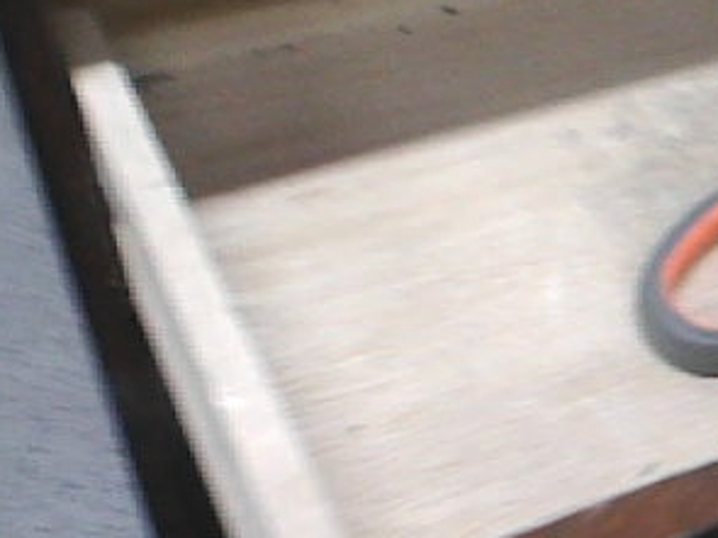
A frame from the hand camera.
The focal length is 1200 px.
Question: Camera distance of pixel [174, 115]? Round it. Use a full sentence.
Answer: The estimated depth of pixel [174, 115] from the camera is 33 centimetres.

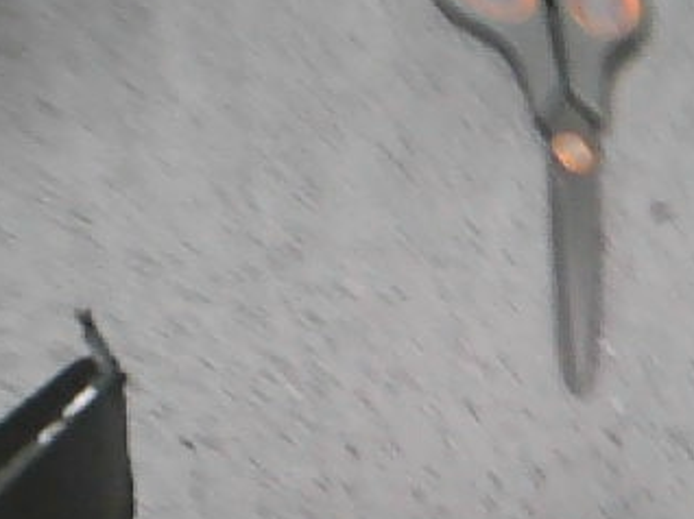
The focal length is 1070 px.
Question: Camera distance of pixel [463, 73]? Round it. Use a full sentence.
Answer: The estimated depth of pixel [463, 73] from the camera is 36 centimetres.

